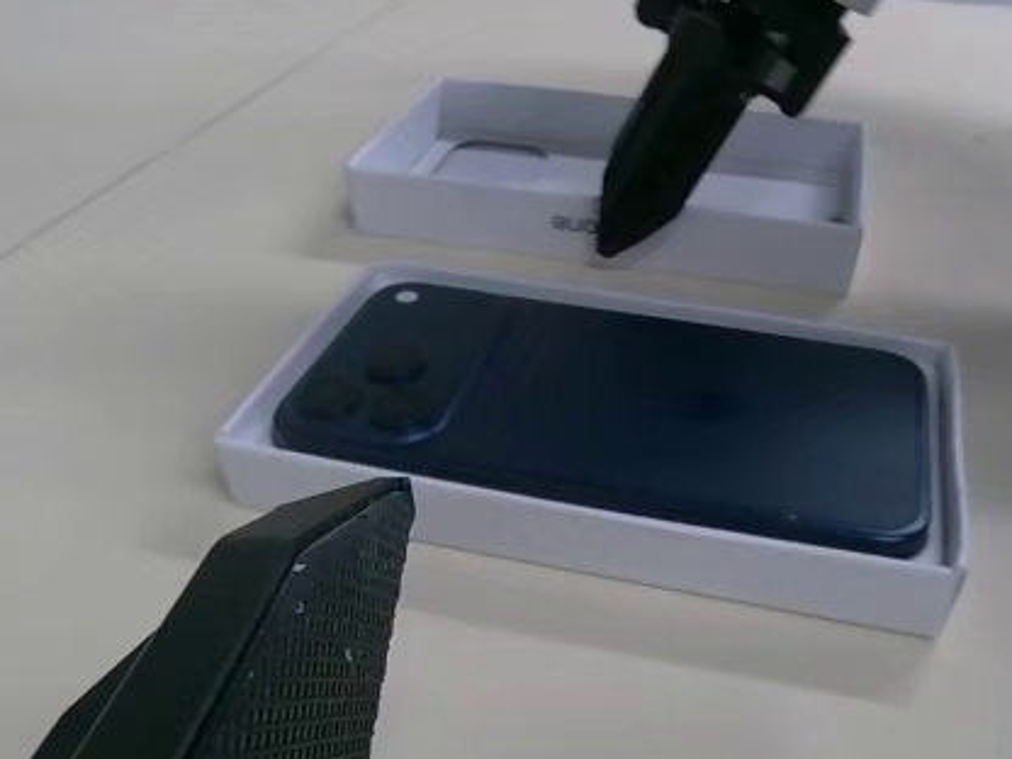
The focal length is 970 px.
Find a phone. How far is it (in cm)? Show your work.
Pixel: (801, 453)
Edges: (316, 365), (933, 460)
Span in the image = √((933 - 316)² + (460 - 365)²) = 624 px
Real span ≈ 15.2 cm
Distance = focal length · real span / span in the image = 970 · 15.2 / 624 = 23.6 cm
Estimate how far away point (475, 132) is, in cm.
38.5
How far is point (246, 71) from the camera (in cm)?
44.7
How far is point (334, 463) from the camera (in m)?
0.215
